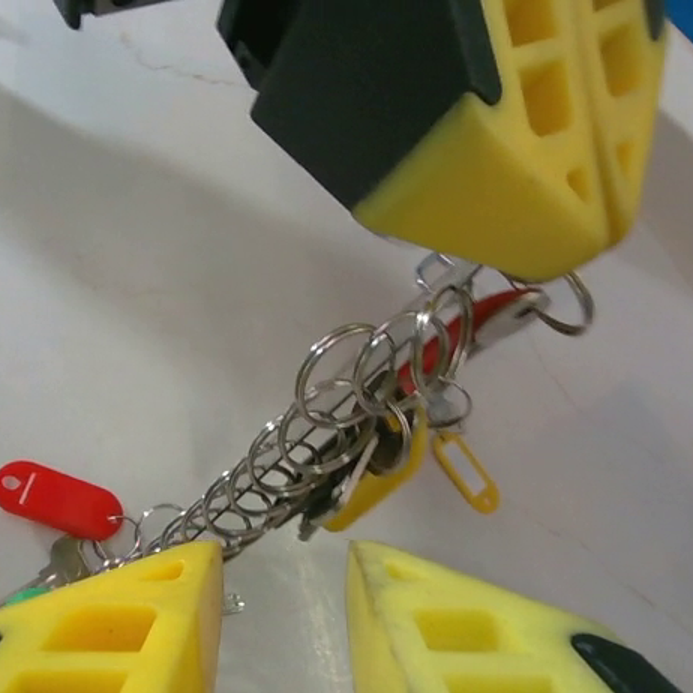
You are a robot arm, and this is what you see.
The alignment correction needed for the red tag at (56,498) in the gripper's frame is 82 millimeters to the left and 67 millimeters down.
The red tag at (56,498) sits 143 millimeters from the gripper's fingertips.
